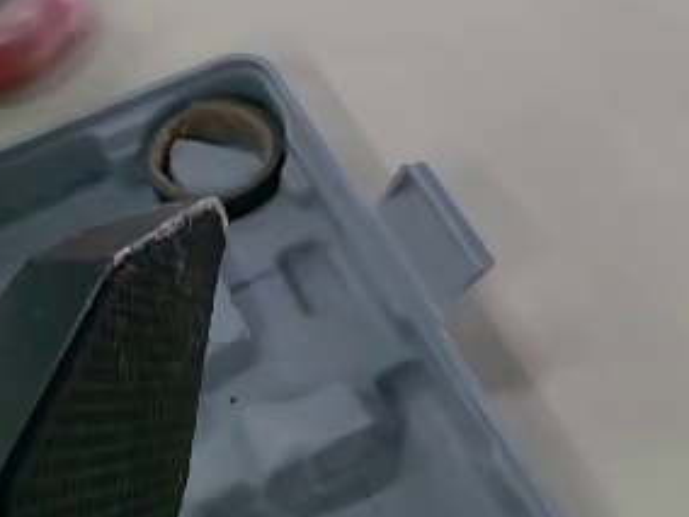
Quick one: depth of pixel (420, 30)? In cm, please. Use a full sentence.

The depth at pixel (420, 30) is 33.0 centimeters.

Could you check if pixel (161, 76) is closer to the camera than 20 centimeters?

no

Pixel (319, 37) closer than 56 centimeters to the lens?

yes

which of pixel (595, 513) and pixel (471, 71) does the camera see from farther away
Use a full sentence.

In this photo, of pixel (595, 513) and pixel (471, 71), the more distant one is pixel (471, 71).

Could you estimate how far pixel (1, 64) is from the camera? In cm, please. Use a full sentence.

The range from the camera to pixel (1, 64) is 33.9 centimeters.

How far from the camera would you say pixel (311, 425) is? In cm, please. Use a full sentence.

From where the picture was taken, pixel (311, 425) is about 23.6 centimeters away.

